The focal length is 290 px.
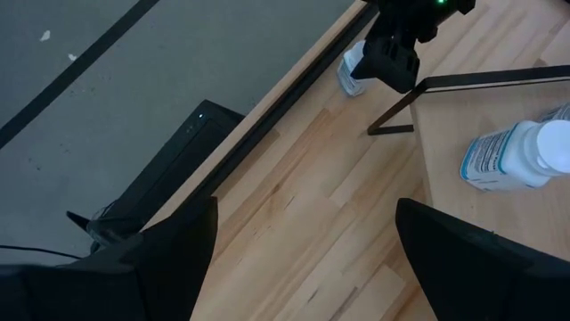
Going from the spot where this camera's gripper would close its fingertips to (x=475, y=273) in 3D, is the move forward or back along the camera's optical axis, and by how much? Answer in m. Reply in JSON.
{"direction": "back", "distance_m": 0.039}

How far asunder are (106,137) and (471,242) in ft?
4.85

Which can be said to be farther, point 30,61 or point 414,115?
point 30,61

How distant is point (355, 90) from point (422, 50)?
0.15 meters

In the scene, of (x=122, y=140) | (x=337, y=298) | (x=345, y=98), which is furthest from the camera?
(x=122, y=140)

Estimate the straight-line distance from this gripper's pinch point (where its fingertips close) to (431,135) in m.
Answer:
0.23

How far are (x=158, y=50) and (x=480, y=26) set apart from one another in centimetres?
130.6

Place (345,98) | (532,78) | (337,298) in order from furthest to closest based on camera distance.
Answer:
1. (345,98)
2. (337,298)
3. (532,78)

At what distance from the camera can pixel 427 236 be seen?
88mm

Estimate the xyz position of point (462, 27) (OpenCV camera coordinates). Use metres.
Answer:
(0.290, -0.225, 0.471)

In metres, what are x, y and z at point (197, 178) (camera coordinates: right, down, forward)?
(-0.128, 0.022, 0.412)

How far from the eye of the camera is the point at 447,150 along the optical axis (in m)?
0.28

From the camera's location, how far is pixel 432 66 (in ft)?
1.51

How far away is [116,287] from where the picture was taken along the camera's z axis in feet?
0.17

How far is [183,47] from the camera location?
1.35m

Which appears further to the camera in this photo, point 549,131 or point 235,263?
point 235,263

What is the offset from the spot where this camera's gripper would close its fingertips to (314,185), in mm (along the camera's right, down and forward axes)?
(31, 13, 316)

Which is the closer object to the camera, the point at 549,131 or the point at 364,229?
the point at 549,131

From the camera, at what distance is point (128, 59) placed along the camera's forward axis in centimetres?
133.2

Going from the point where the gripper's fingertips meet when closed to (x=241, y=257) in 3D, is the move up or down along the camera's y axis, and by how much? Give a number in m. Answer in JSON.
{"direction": "down", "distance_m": 0.113}

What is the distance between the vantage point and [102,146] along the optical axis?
4.156ft

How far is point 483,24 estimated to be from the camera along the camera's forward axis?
18.62 inches

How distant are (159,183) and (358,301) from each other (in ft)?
1.91

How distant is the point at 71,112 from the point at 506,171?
5.181 feet

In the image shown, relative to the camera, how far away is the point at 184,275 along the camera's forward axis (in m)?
0.08

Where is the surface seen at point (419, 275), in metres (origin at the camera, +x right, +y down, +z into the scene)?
(0.043, 0.036, 0.093)

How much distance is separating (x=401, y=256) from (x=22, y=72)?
173.1cm
